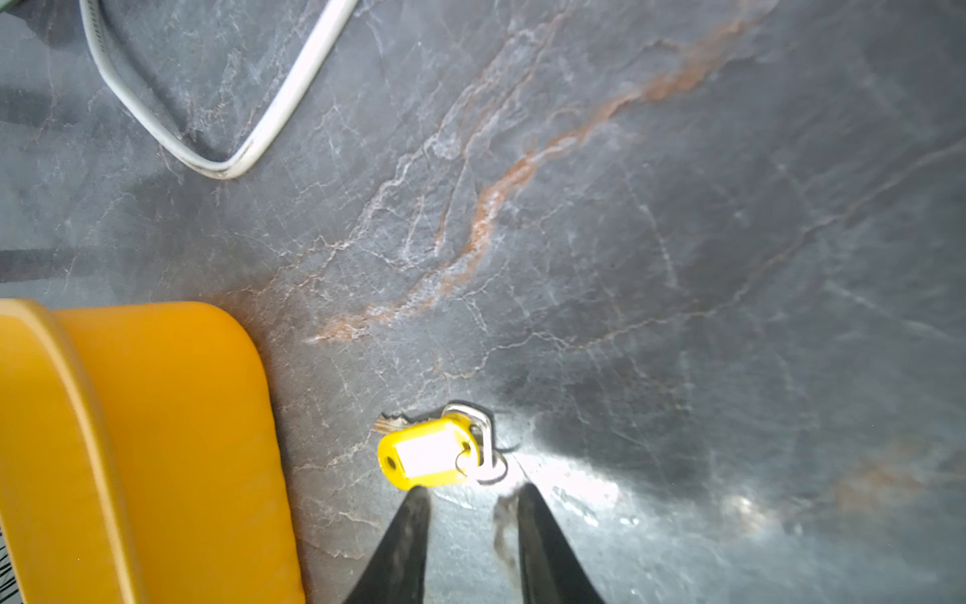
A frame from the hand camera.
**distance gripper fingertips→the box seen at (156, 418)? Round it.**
12 cm

